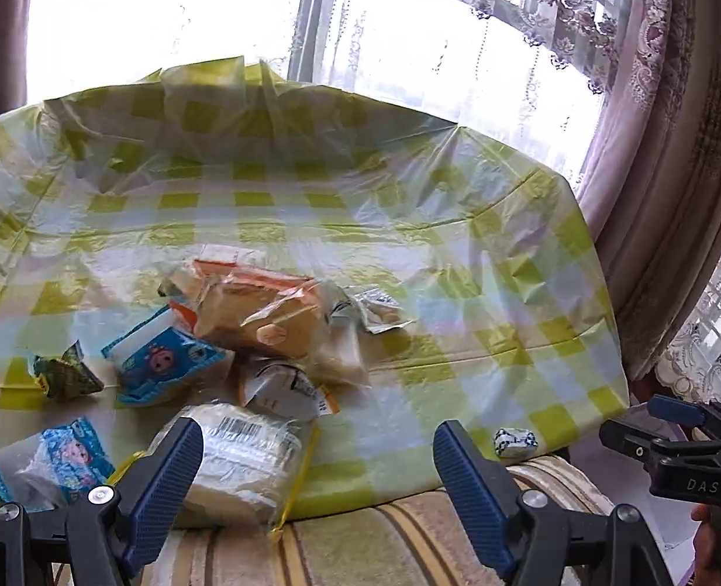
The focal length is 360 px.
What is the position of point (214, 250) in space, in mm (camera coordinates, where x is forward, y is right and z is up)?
(350, -149, 47)

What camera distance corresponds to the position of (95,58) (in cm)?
51.7

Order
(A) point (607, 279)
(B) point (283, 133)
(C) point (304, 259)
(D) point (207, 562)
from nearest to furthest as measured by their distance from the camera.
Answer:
(D) point (207, 562), (C) point (304, 259), (B) point (283, 133), (A) point (607, 279)

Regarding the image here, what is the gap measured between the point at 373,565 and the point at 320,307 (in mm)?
152

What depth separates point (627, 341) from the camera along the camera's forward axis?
141.5cm

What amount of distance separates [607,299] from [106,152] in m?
0.778

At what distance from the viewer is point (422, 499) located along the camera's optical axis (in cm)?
20.1

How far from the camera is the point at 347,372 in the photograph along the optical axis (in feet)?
0.863

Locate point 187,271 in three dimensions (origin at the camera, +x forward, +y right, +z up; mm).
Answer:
(231, -120, 17)

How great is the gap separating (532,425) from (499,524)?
0.262 metres

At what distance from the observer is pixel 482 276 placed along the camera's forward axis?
1.510 ft

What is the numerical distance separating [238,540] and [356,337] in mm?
187

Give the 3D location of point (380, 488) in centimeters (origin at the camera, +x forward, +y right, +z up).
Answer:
(21.1, 1.6, -12.7)

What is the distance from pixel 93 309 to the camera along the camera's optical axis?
0.266 meters

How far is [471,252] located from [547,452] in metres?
0.301

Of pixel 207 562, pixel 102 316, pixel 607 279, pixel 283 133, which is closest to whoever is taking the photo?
pixel 207 562

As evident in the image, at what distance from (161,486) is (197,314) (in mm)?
164

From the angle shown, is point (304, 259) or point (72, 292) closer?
point (72, 292)

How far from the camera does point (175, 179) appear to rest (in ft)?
1.686

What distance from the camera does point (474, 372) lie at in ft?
1.051

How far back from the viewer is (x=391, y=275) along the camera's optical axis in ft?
1.378

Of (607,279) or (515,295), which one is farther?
(607,279)

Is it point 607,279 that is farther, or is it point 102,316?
point 607,279
